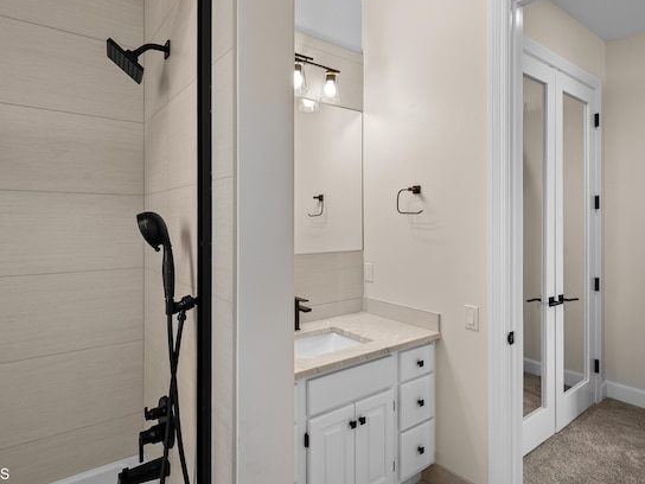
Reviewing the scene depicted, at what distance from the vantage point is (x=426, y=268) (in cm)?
212

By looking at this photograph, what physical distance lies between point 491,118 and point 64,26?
5.66 ft

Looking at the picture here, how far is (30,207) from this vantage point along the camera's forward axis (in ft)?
4.20

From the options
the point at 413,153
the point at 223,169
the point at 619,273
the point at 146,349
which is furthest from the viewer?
the point at 619,273

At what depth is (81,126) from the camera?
137 centimetres

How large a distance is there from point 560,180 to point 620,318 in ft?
4.37

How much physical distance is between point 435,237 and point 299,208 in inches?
28.9

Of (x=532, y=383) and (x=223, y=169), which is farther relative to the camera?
(x=532, y=383)

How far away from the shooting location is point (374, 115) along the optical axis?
7.81 ft

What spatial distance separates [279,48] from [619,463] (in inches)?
111

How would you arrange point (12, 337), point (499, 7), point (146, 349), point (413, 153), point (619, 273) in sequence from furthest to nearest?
1. point (619, 273)
2. point (413, 153)
3. point (499, 7)
4. point (146, 349)
5. point (12, 337)

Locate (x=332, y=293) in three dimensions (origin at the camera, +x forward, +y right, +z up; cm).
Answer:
(233, 6, -30)

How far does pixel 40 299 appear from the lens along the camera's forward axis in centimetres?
131

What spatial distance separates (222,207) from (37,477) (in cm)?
125

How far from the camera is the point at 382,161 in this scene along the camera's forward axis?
2344 mm

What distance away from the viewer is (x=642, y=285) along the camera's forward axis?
9.75ft

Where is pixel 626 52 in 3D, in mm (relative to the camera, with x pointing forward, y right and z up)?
(3028, 2232, 1392)

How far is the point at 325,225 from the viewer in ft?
7.45

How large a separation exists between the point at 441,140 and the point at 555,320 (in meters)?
1.39

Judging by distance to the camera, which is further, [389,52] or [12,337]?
[389,52]

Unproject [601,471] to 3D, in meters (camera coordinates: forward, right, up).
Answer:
(2.22, 1.51, -1.25)

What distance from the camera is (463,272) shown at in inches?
76.8

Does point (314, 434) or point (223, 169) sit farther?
point (314, 434)
